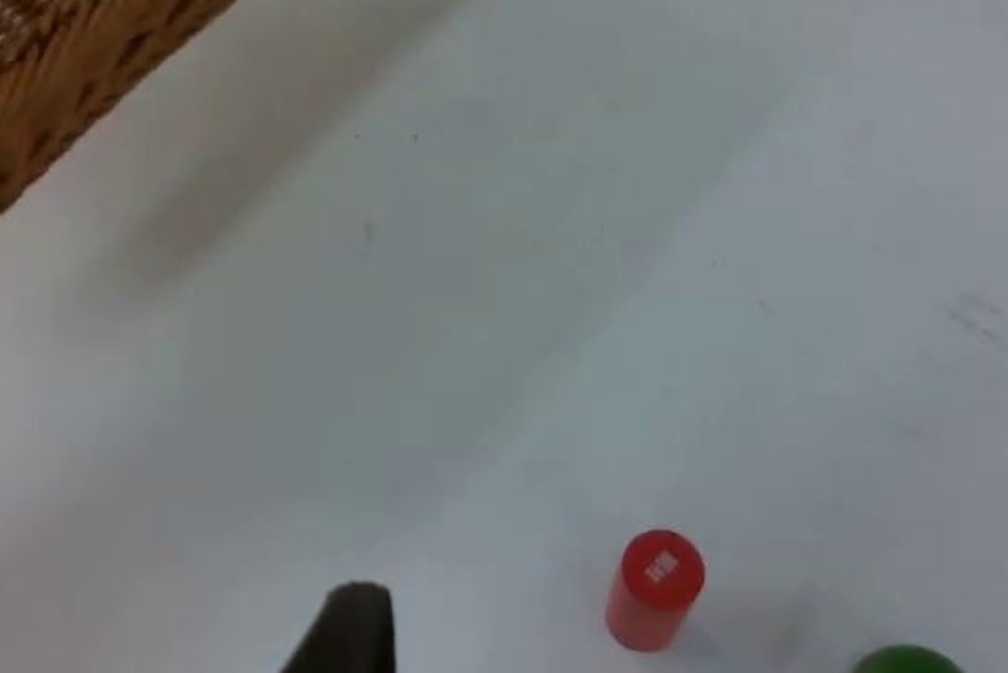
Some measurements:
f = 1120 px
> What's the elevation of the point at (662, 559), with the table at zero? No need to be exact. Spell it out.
six centimetres
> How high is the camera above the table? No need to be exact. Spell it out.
forty-four centimetres
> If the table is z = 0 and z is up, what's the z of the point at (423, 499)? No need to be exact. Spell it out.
zero centimetres
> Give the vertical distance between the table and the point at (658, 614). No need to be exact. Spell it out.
five centimetres
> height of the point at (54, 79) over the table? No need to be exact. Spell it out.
sixteen centimetres
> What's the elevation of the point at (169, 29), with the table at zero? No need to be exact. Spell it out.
fourteen centimetres
